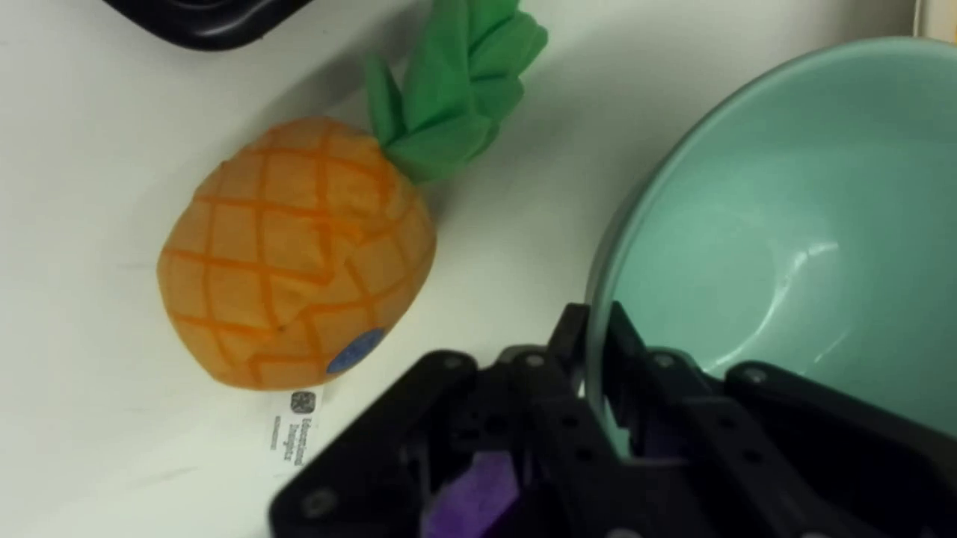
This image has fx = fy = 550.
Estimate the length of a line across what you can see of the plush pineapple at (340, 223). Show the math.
Physical span ≈ 14.1 cm
Opposite edges: (184, 343), (521, 86)
Span in the image = √((521 − 184)² + (343 − 86)²) = 424 px
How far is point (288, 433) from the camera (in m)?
0.225
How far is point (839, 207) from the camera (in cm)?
18.4
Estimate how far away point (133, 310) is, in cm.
24.1
